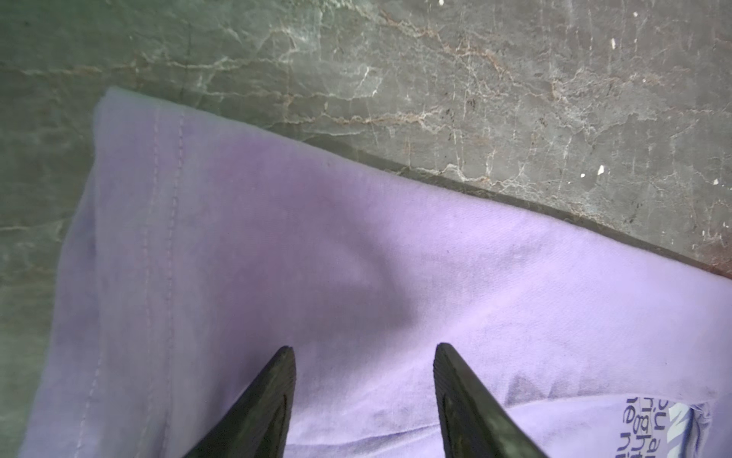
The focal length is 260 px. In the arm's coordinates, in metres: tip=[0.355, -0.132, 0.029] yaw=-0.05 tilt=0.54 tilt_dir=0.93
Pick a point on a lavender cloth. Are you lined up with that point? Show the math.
Lavender cloth: pixel (240, 245)
Going straight down, the gripper lands at: (354, 351)
Error right in the image ≈ -0.042 m
Error up in the image ≈ 0.042 m
Image right, in the arm's axes = (cos(yaw), sin(yaw)) = (cos(-0.05), sin(-0.05)) = (0.999, -0.050)
Image up, in the arm's axes = (-sin(yaw), cos(yaw)) = (0.050, 0.999)
Move = error right × image right + error up × image up = -0.042 × (0.999, -0.050) + 0.042 × (0.050, 0.999) = (-0.040, 0.044) m
Goal = tip + move = (0.355, -0.132) + (-0.040, 0.044) = (0.315, -0.088) m
Length of the move = √((-0.040)² + 0.044²) = 0.059 m
Lined up (within 0.02 m)? 0.059 ≥ 0.02, so no
